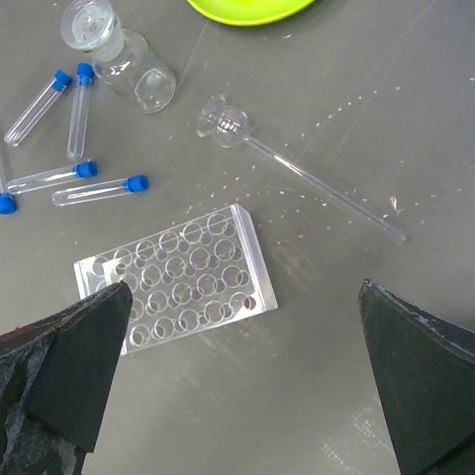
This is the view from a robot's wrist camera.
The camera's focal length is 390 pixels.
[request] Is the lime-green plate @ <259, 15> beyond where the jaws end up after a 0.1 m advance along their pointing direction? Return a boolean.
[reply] true
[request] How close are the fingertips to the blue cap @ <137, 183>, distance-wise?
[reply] 196 mm
